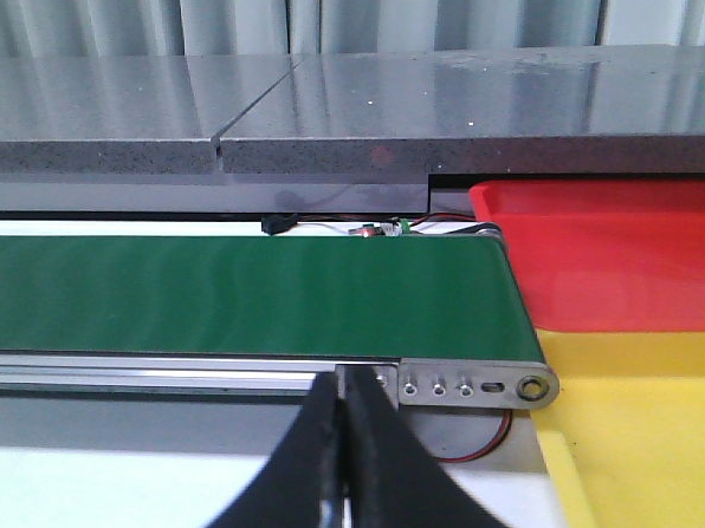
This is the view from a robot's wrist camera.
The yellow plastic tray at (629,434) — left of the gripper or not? no
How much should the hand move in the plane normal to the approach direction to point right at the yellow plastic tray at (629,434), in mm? right by 166 mm, down by 147 mm
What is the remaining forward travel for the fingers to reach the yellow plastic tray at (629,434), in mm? approx. 188 mm
